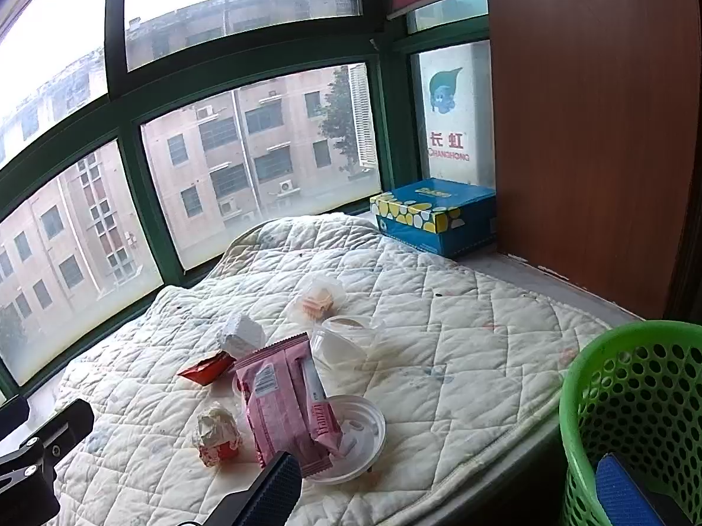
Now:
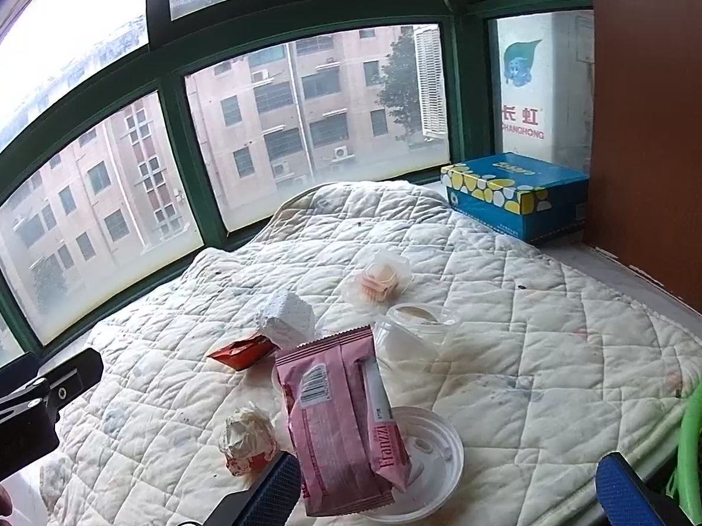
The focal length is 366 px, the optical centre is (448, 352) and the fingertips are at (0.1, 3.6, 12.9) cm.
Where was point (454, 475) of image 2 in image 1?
[379, 443]
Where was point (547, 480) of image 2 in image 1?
[457, 442]
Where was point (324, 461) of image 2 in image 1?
[275, 435]
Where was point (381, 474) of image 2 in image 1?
[319, 441]
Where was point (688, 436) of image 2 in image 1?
[567, 392]
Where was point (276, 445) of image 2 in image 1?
[239, 435]
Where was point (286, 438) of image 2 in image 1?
[246, 426]
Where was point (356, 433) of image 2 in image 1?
[298, 411]
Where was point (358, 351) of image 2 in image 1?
[298, 351]
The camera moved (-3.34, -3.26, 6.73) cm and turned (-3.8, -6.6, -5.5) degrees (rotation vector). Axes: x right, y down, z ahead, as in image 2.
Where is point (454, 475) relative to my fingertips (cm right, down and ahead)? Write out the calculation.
Match in image 1: (379, 443)
Lens distortion: small
Corrected for the turn = (379, 443) rotated by (3.8, 6.6, 5.5) degrees = (416, 412)
Shift in y = 412 - 475 = -63 px
Pixels from centre = 412 - 352 = 60 px
Depth = (focal length * move down - pixels from centre * move ahead) / shift = (366 * (-3.26) - 60 * 6.73) / (-63) = (-1193.16 - 403.8) / (-63) = -1596.96 / (-63) = 25.3 cm
Right of the camera ≈ 0.4 cm
Down from the camera ≈ 8.8 cm
From the fingertips = (right, down, depth) - fingertips = (0.4, 8.8, 25.3) - (0.1, 3.6, 12.9) = (0.3, 5.2, 12.4) cm
Would the fingertips close on that exact spot? no
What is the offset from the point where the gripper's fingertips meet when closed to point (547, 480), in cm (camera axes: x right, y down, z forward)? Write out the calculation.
Match in image 1: (457, 442)
Lens distortion: too large to triangulate
Depth ≈ 24.4 cm
Right of the camera ≈ 7.1 cm
Down from the camera ≈ 9.2 cm
From the fingertips = (right, down, depth) - fingertips = (7.1, 9.2, 24.4) - (0.1, 3.6, 12.9) = (7.0, 5.6, 11.5) cm
Would the fingertips close on that exact spot? no
